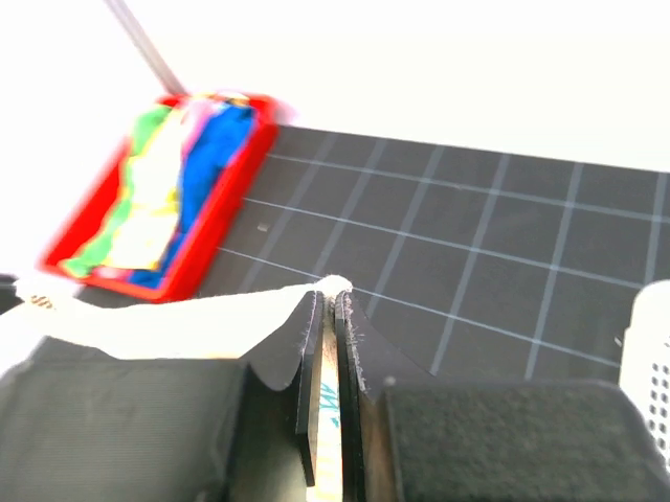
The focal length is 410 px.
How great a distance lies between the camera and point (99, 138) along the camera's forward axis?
0.776 m

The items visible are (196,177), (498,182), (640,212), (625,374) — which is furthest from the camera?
(196,177)

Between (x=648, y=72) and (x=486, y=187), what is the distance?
236 mm

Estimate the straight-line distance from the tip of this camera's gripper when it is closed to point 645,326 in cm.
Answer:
38.7

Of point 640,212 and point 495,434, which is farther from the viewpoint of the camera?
point 640,212

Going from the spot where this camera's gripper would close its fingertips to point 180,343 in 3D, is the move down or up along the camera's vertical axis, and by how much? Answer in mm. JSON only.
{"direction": "down", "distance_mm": 23}

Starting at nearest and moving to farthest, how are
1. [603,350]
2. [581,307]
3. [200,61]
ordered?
[603,350], [581,307], [200,61]

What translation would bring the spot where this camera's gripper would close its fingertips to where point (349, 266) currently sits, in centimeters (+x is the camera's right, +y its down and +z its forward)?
(2.2, 0.6, 47.7)

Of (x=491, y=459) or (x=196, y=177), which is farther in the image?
(x=196, y=177)

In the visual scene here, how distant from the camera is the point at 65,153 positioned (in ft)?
2.381

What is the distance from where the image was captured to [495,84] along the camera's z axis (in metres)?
0.586

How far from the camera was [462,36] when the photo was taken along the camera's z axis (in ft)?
1.793

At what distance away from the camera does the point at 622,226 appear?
0.546m

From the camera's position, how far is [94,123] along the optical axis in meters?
0.760

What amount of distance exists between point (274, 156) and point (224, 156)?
117 mm

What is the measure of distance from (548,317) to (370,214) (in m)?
0.298

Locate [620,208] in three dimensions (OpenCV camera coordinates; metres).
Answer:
(0.390, -0.058, 0.558)

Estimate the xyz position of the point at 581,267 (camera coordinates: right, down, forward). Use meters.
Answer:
(0.320, 0.022, 0.532)

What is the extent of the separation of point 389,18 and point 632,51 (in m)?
0.303

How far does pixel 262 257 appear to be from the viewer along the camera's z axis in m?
0.678

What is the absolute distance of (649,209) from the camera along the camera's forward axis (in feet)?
1.794

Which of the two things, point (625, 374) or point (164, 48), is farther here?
point (164, 48)

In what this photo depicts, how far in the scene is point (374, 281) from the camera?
23.69 inches

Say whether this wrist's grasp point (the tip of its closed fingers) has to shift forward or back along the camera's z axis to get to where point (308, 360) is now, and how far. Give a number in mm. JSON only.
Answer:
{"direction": "back", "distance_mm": 61}

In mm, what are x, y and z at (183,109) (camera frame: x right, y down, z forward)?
(-278, -257, 742)

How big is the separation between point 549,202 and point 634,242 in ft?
0.387

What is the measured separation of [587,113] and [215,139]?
1.928 feet
